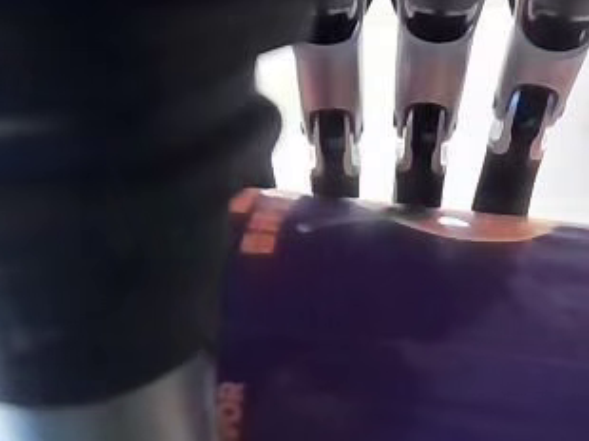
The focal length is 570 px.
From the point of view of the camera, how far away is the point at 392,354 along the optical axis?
86mm

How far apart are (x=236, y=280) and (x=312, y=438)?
0.090 ft

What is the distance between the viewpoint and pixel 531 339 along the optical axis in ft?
0.280

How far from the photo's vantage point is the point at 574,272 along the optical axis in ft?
0.308

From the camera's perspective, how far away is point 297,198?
112 millimetres

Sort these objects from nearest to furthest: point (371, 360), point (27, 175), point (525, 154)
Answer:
point (27, 175) → point (371, 360) → point (525, 154)

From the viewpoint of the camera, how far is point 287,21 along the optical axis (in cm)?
5.9

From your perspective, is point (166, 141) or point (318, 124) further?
point (318, 124)

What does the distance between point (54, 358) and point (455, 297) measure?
5.9cm

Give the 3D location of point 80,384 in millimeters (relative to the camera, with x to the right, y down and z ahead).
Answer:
(-22, 17, 61)

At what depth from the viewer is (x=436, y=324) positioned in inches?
3.46

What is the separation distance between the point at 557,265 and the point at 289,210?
48mm

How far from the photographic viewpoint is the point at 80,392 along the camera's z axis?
62 mm

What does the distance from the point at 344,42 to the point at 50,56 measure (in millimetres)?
90

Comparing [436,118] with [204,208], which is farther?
[436,118]

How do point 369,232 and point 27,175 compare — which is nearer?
point 27,175

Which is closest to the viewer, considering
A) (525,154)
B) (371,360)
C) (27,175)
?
(27,175)

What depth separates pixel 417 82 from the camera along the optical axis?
0.134 m

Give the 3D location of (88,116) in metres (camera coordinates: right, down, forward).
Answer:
(-0.017, -0.008, 0.049)

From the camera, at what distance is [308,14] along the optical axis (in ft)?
0.205

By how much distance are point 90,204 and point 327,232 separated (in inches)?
2.14

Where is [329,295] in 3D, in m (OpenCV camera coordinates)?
(0.006, 0.012, 0.092)
